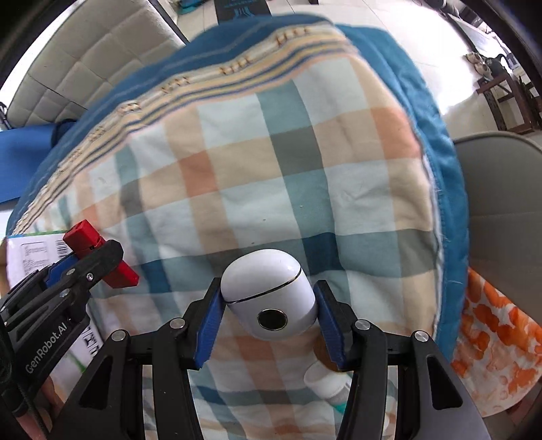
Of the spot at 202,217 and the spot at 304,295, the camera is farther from the spot at 202,217.
